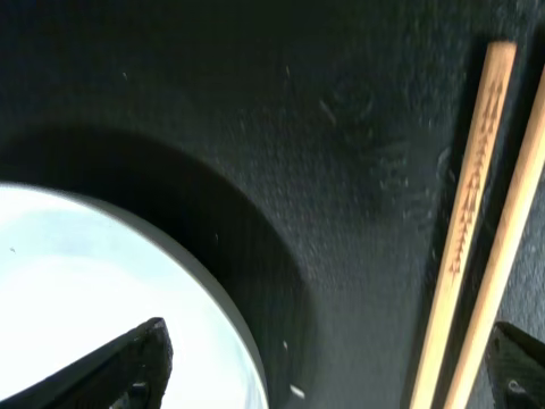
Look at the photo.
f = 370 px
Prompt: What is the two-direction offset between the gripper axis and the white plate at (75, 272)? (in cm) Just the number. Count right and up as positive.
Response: -10.8, -2.2

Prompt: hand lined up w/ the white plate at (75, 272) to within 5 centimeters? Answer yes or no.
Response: No.

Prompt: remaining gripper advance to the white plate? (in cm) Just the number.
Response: 6.0

